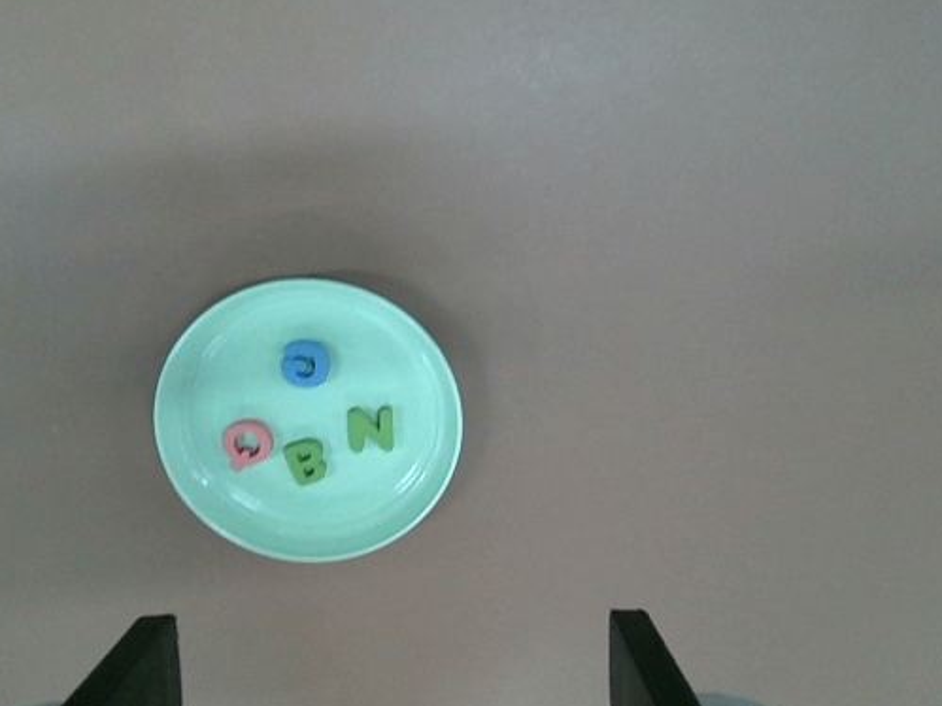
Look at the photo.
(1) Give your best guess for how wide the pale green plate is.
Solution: Best guess: 19.8 centimeters.
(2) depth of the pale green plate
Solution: The camera is 51.1 centimeters from the pale green plate.
